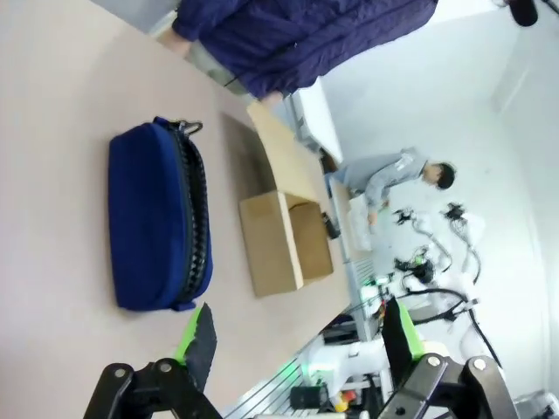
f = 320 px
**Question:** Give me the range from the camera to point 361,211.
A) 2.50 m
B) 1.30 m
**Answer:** A)

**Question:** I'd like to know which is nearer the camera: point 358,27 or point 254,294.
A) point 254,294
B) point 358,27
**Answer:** A)

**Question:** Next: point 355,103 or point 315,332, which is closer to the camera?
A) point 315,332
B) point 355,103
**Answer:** A)

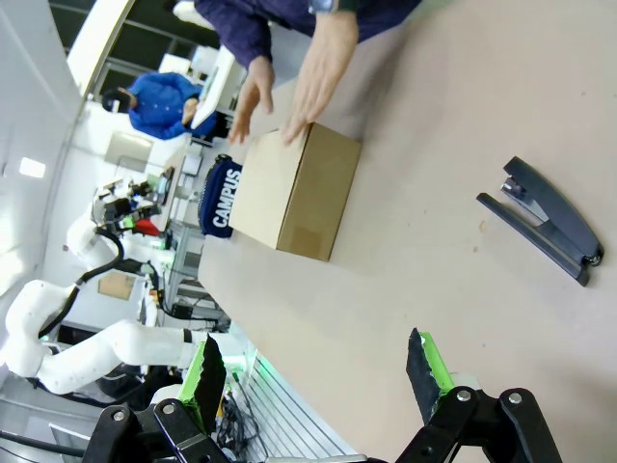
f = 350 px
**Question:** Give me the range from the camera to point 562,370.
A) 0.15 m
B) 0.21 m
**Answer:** B)

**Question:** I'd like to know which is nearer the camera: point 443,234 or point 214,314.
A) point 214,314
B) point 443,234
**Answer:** B)

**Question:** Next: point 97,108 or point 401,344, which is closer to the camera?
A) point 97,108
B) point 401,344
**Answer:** B)

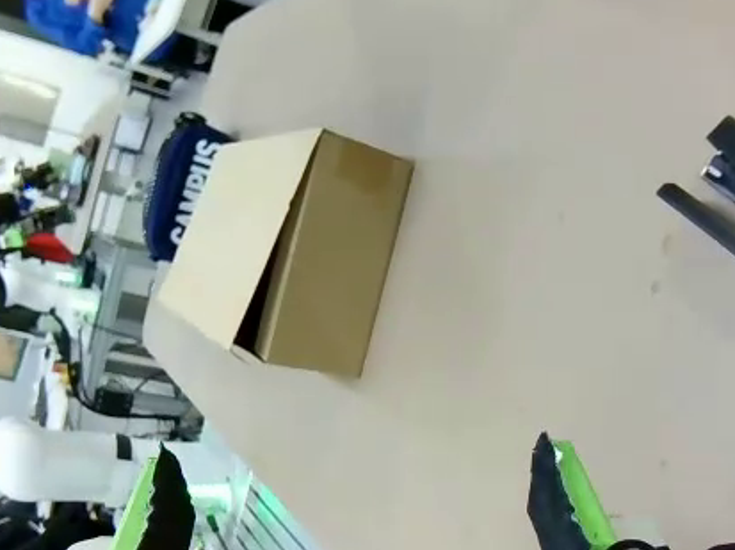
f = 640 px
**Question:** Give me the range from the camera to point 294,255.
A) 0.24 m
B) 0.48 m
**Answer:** B)

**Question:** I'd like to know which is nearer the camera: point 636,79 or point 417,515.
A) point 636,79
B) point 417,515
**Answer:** A)

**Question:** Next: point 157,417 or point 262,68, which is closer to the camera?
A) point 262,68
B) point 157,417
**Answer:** A)

